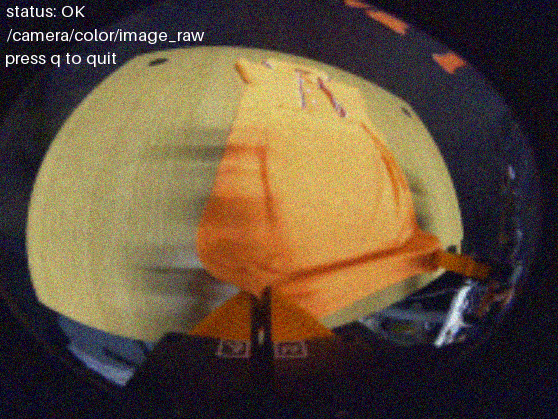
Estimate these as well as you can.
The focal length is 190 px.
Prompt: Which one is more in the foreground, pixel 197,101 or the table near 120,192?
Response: The table near 120,192.

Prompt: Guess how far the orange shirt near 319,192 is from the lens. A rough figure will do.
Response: 25cm.

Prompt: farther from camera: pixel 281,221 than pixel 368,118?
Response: No.

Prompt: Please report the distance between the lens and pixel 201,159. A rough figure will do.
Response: 21cm.

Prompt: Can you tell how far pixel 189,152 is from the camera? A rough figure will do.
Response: 21cm.

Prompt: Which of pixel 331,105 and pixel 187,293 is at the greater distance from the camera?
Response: Pixel 331,105.

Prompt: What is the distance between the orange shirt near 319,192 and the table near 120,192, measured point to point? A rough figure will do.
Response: 26cm.

